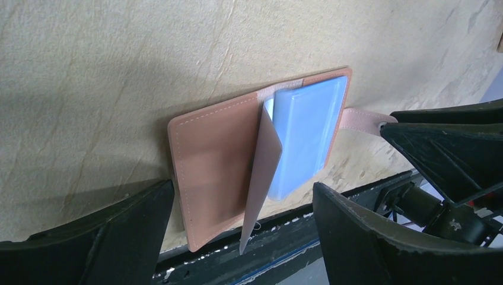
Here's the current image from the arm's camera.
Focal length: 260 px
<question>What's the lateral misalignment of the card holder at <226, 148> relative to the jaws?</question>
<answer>left 0.010 m</answer>
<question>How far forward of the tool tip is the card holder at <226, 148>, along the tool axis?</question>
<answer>approximately 0.022 m</answer>
